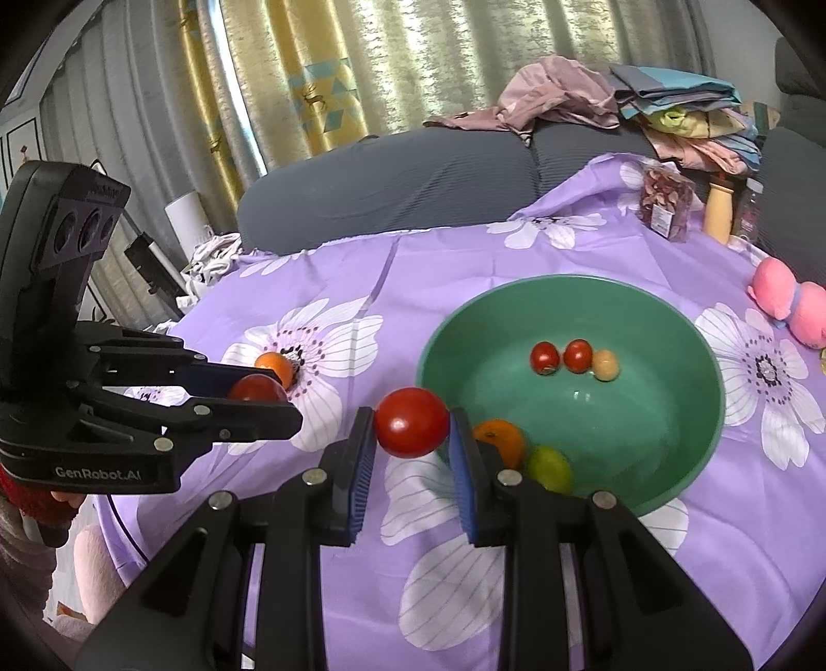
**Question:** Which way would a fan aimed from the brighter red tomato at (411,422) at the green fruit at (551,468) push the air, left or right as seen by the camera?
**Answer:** Right.

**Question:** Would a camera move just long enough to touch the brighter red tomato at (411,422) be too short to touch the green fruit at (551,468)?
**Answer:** Yes.

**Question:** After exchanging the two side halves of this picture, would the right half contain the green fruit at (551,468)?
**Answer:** No.

